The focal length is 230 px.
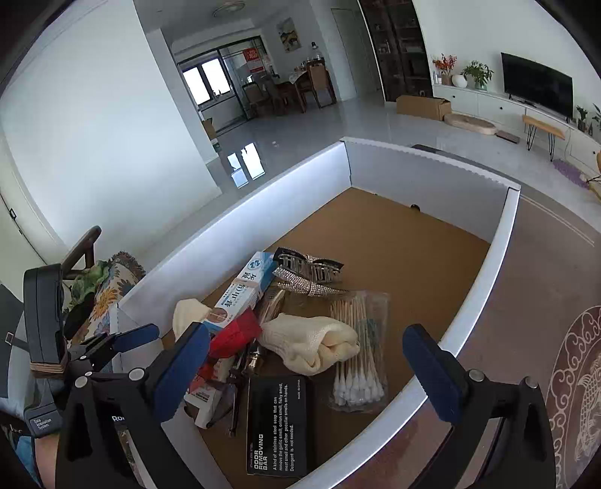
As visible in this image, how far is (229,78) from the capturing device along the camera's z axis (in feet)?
12.533

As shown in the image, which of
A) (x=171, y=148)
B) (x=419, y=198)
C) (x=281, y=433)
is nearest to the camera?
(x=281, y=433)

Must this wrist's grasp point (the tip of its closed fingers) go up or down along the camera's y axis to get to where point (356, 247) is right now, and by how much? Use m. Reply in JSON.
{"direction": "up", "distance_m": 0.052}

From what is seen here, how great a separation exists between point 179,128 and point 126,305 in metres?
1.697

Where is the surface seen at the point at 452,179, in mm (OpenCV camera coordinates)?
(215, -113, 270)

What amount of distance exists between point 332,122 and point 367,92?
6.263 feet

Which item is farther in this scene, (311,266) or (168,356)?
(311,266)

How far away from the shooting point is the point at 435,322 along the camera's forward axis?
221 mm

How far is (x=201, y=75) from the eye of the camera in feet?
11.609

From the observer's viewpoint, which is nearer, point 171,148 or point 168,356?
point 168,356

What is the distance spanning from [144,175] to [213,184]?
63.2 cm

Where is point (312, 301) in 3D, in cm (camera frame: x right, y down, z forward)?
(1.0, 5.1, 27.0)

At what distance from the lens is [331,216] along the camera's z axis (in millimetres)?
394

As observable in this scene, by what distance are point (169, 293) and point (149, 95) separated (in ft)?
5.692

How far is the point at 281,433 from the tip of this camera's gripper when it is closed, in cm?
11.2

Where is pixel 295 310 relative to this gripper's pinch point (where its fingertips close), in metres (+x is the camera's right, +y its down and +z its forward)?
(-0.012, 0.025, 0.138)

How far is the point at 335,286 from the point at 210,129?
3.789m

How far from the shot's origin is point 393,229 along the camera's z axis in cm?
33.3

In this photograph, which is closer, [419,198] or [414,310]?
[414,310]

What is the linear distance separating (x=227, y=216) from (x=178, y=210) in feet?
5.629

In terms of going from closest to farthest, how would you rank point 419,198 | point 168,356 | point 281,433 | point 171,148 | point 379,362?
point 168,356
point 281,433
point 379,362
point 419,198
point 171,148

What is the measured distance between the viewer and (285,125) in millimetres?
3247

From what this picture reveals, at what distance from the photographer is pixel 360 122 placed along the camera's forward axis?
2444mm

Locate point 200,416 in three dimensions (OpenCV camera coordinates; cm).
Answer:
(-11.4, 17.3, 18.9)

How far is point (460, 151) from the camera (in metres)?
1.459

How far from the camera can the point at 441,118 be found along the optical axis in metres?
1.927

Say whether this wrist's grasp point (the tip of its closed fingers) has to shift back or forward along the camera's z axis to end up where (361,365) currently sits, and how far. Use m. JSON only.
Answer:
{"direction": "forward", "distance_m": 0.068}
